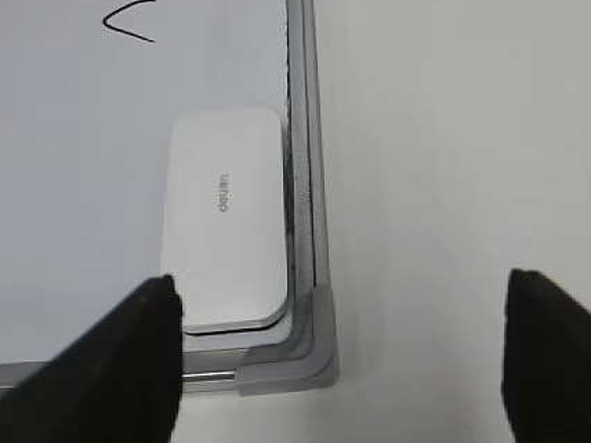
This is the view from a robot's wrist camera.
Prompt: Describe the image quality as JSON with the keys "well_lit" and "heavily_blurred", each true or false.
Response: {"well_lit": true, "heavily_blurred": false}

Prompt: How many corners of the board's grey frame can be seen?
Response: Just one

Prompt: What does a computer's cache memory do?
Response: It keeps frequently used data close at hand so the processor can get it faster.

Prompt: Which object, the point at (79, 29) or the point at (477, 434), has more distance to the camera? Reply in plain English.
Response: That would be the point at (79, 29).

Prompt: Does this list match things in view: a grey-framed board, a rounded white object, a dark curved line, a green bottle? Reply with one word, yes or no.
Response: No

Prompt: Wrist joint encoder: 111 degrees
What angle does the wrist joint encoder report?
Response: 111 degrees

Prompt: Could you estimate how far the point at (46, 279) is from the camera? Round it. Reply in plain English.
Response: 37 centimeters or so.

